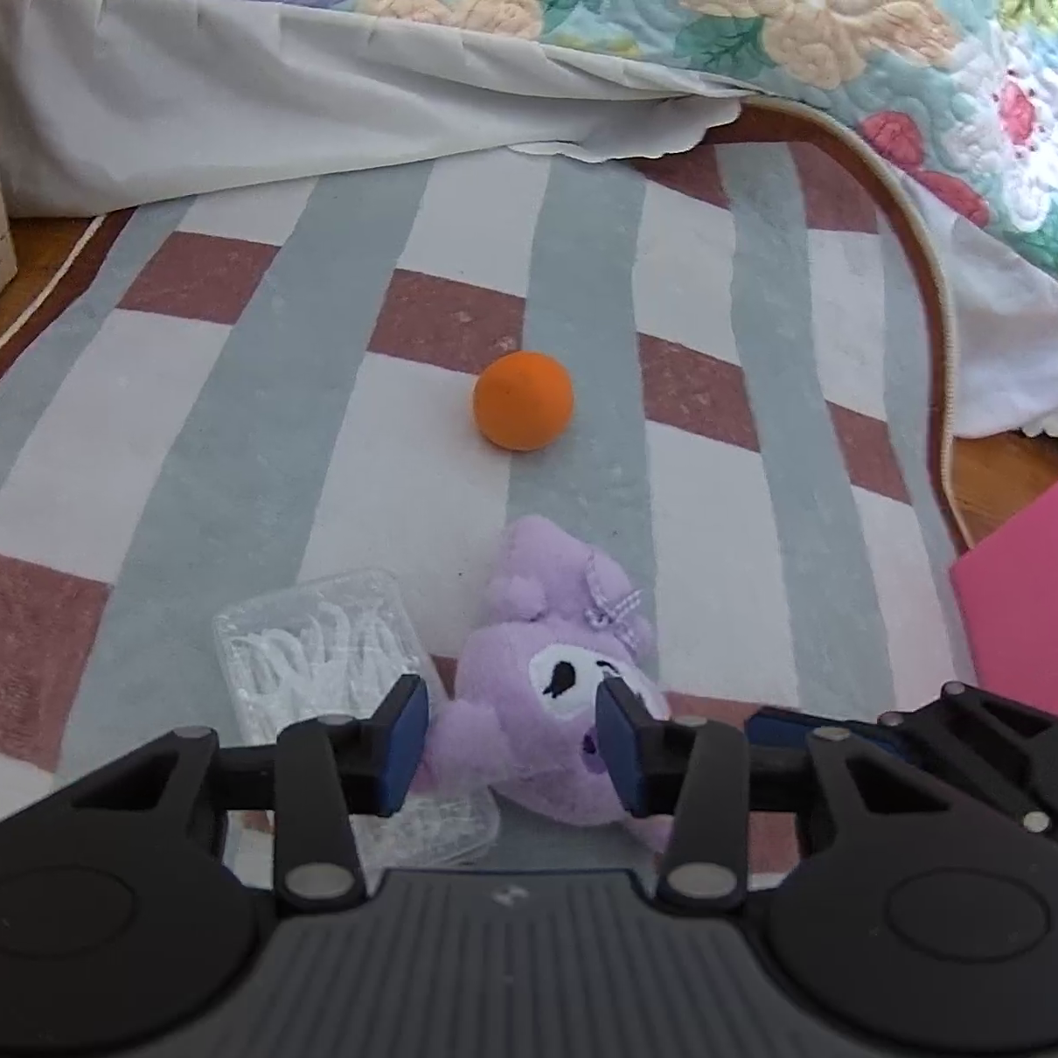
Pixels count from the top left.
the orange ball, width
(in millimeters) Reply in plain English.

The true width of the orange ball is 42 mm.

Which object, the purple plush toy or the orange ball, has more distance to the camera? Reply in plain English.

Between the orange ball and the purple plush toy, the one that lies farther from the camera is the orange ball.

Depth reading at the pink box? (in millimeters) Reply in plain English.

The distance from the camera to the pink box comes out to 250 mm.

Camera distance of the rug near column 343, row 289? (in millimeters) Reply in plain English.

In camera coordinates, the rug has a depth of 299 mm.

